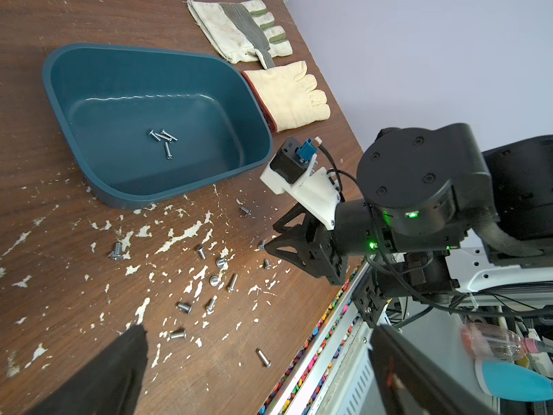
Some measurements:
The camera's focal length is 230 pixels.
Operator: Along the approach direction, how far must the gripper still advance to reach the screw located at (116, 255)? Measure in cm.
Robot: 13.2 centimetres
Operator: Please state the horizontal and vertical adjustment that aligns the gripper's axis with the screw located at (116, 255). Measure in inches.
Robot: 5.8 inches left and 2.6 inches down
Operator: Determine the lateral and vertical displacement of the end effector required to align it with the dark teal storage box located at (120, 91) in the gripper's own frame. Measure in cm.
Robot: 17.1 centimetres left and 7.5 centimetres up
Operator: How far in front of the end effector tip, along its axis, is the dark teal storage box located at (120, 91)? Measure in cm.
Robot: 26.1 centimetres
